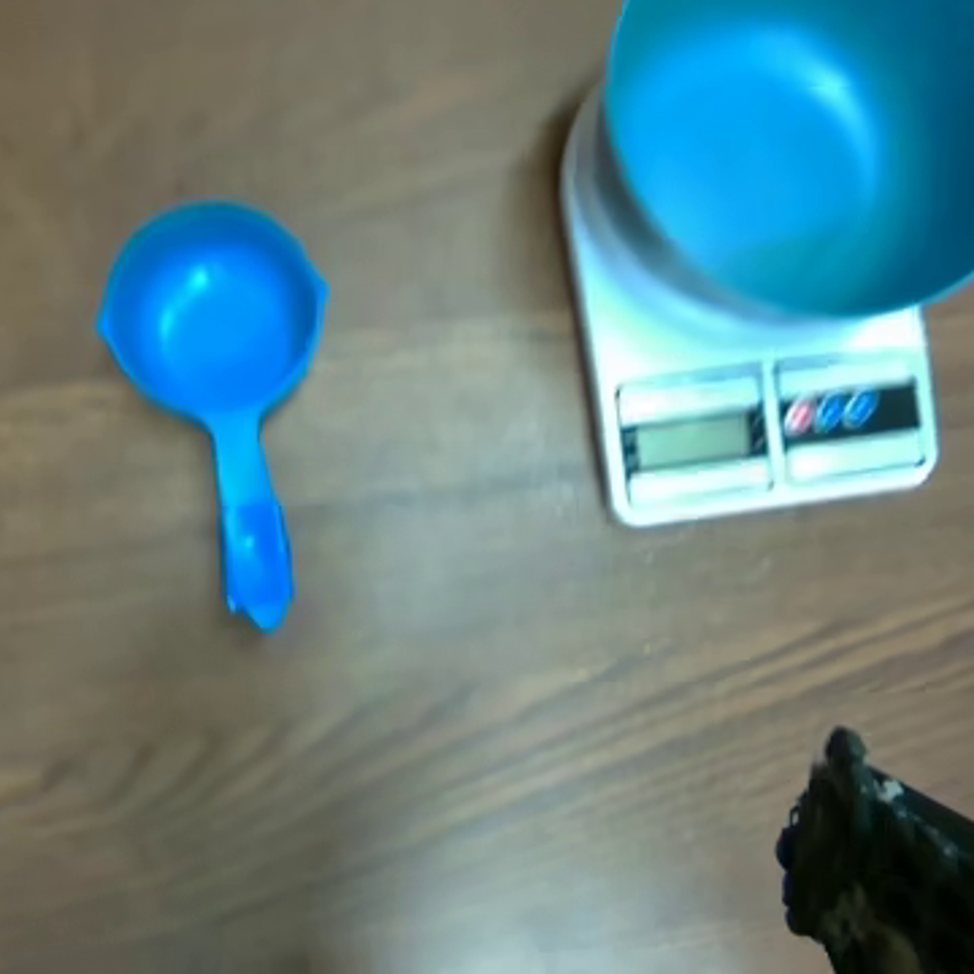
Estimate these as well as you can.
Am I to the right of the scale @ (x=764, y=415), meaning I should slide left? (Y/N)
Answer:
N
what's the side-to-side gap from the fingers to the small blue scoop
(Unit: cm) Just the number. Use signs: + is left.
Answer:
+8.3
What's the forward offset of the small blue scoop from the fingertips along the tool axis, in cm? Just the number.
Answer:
31.2
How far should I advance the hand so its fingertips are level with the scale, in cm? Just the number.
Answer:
29.8
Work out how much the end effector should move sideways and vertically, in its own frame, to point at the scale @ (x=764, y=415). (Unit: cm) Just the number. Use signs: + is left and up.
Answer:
[-16.4, -7.1]
